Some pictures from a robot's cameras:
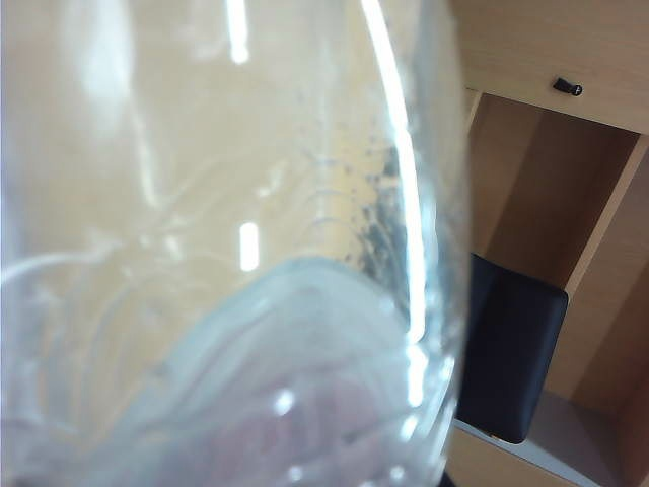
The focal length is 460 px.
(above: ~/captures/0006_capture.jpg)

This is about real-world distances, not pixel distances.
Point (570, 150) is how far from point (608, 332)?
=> roughly 0.58 m
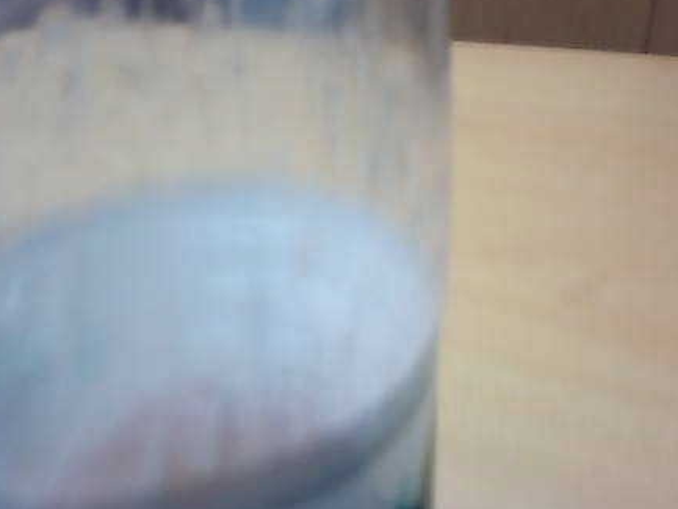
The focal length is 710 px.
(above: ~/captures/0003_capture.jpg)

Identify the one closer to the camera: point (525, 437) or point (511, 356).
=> point (525, 437)
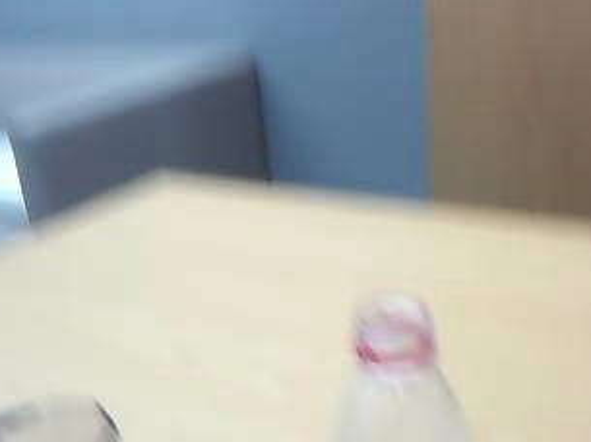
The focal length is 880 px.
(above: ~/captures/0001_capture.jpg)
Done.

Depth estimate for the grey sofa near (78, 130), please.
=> roughly 1.94 m
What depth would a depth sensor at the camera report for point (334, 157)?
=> roughly 2.31 m
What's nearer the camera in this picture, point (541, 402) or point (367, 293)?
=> point (541, 402)
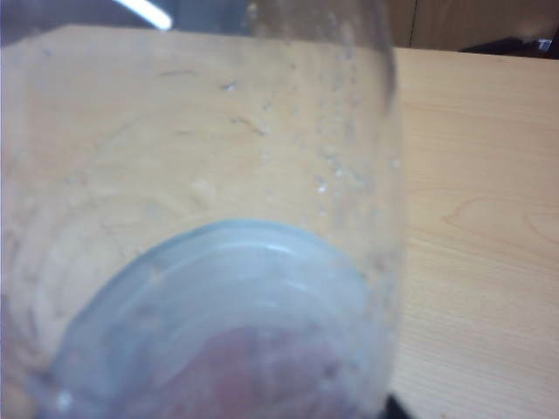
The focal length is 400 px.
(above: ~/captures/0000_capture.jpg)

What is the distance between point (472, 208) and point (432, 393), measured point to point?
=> roughly 0.16 m
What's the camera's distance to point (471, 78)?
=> roughly 0.51 m
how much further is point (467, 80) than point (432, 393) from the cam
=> roughly 0.31 m
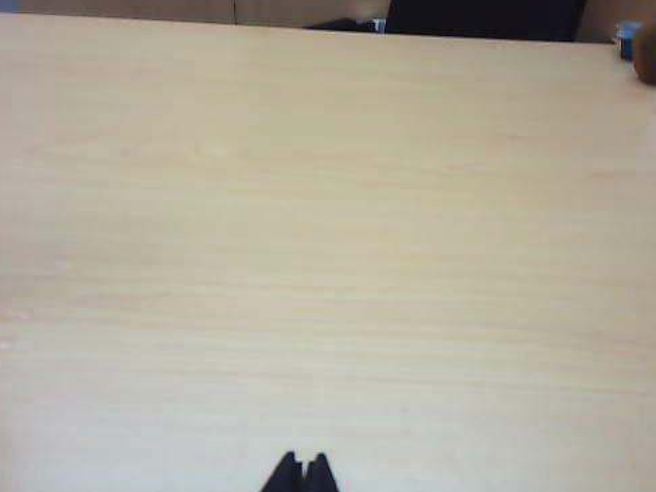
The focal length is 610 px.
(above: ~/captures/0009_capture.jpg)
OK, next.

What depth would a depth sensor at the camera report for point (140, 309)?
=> roughly 0.34 m
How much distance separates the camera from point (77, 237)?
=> roughly 0.39 m
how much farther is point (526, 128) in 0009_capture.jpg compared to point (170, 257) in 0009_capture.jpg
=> roughly 0.19 m
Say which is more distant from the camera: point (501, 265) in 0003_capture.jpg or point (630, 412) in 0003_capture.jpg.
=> point (501, 265) in 0003_capture.jpg
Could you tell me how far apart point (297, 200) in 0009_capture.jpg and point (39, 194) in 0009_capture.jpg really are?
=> roughly 0.18 m
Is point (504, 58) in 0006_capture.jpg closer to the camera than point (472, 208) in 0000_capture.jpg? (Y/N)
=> N
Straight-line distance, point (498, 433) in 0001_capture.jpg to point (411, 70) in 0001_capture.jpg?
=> roughly 1.56 m
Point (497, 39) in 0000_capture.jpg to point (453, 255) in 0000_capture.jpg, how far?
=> roughly 1.09 m
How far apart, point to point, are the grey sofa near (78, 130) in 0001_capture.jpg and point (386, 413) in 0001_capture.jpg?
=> roughly 1.70 m
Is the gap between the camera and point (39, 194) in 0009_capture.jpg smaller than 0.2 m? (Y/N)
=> N
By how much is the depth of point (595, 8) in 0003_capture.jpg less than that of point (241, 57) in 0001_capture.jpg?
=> 1.16 m
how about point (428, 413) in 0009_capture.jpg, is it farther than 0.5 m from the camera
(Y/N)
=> N
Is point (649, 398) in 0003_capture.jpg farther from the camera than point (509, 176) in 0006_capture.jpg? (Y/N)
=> N
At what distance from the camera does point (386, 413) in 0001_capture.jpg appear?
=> roughly 0.34 m
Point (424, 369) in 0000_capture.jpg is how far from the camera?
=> roughly 0.20 m
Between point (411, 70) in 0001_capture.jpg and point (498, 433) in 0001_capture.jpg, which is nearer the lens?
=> point (498, 433) in 0001_capture.jpg
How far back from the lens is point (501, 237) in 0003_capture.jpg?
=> roughly 0.37 m
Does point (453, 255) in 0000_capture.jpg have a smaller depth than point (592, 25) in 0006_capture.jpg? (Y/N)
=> Y
